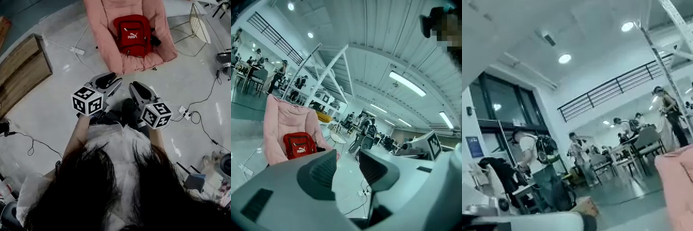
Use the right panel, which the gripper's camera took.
Estimate the distance between the camera and the spot at (530, 101). (Unit: meters)
6.84 m.
i need the depth for the spot at (495, 169)
(Unit: meters)
2.86 m.
How distant is the spot at (479, 150) from the spot at (495, 169) in meters?
0.66 m.
Depth of the spot at (633, 47) from the viewer in meters?
6.37 m.
Farther one, the spot at (555, 31) or the spot at (479, 150)?
The spot at (555, 31).
Verify: the spot at (494, 224) has smaller depth from the camera than the spot at (651, 66). Reply YES or NO.
YES.
